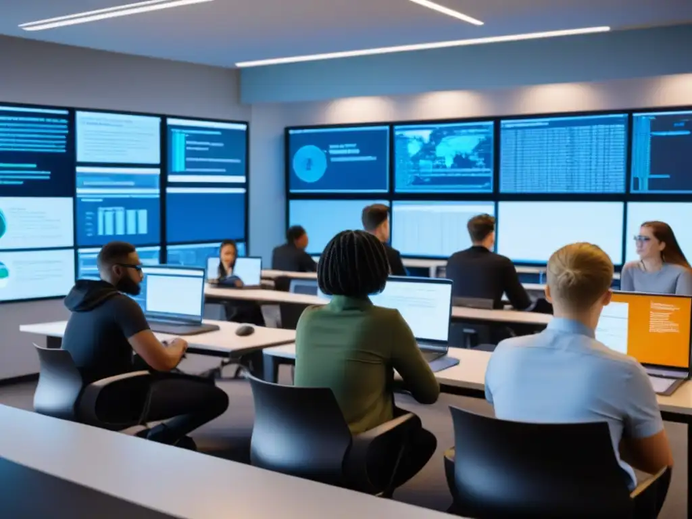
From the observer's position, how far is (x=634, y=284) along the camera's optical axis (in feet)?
15.9

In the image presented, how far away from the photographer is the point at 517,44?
22.0ft

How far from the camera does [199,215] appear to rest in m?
7.70

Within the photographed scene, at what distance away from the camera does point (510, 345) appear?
2.19 meters

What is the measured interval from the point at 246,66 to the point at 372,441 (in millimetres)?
5545

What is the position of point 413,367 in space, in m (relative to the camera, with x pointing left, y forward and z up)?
(-0.22, 2.67, -0.36)

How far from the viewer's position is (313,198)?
8.31m

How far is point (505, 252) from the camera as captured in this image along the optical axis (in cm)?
728

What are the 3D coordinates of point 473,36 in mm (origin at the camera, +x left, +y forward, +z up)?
(-927, 5809, 1626)

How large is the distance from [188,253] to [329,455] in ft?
17.7

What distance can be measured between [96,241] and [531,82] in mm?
3905

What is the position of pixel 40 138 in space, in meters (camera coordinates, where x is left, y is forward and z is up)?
(2.42, 6.31, 0.96)

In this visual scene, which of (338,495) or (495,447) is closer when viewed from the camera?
(338,495)

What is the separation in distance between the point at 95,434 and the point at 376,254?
1217 millimetres

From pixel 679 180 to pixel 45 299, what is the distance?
16.9 feet

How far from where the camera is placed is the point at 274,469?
8.54 ft

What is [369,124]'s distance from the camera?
7.88m

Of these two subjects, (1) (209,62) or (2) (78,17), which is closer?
(2) (78,17)

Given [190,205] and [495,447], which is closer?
[495,447]

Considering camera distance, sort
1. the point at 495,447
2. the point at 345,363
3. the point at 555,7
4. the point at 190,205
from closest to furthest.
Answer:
the point at 495,447
the point at 345,363
the point at 555,7
the point at 190,205

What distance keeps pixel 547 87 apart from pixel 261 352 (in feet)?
13.4

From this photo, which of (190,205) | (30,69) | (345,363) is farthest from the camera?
(190,205)

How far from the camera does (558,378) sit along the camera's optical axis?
2.05 meters
